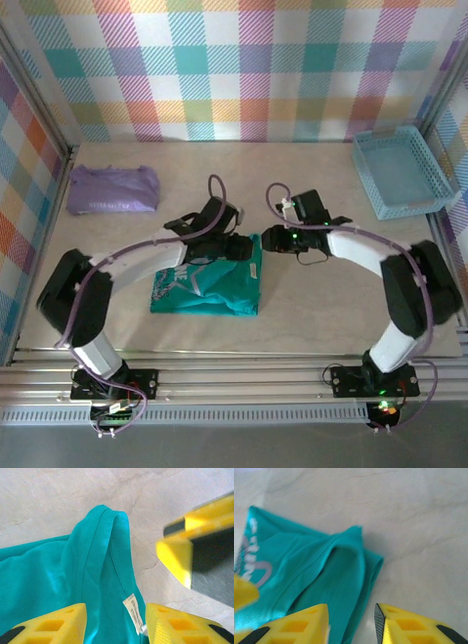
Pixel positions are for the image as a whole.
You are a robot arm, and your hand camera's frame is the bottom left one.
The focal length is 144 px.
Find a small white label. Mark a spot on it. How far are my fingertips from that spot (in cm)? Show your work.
Where the fingertips would meet: at (115, 610), depth ≈ 9.3 cm
Small white label: at (135, 612), depth ≈ 15.2 cm
Forward = object depth - fingertip depth = 15.2 - 9.3 = 5.9 cm
Right of the fingertips ≈ 2.1 cm
Down from the fingertips ≈ 2.4 cm
Total distance = √(forward² + right² + down²) = √(5.9² + 2.1² + 2.4²) = 6.7 cm
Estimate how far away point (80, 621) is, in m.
0.08
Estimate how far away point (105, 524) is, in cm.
13.6
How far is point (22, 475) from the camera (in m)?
0.15
